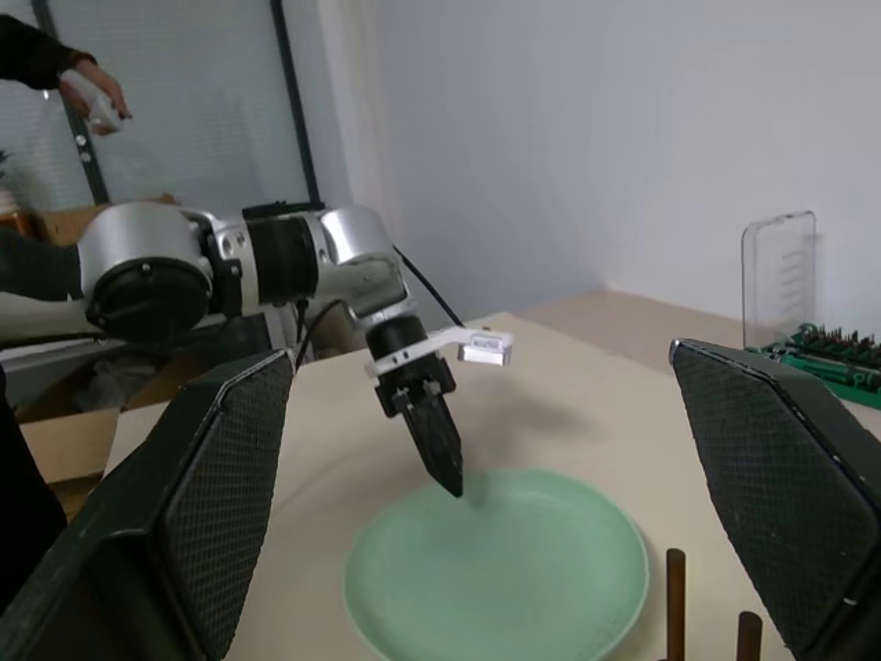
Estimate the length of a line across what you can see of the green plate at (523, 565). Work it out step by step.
Actual size ≈ 19.0 cm
Endpoints: (347, 565), (647, 565)
Size in pixels = 647 − 347 = 300 px
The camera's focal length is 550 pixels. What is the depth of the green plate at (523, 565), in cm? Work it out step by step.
Depth = focal length × actual size / size in pixels = 550 × 19.0 / 300 = 34.8 cm
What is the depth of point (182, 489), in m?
0.061
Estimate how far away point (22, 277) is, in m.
0.293
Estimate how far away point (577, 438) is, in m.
0.495
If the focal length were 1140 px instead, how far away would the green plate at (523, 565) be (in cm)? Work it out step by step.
Depth = focal length × actual size / size in pixels = 1140 × 19.0 / 300 = 72.2 cm
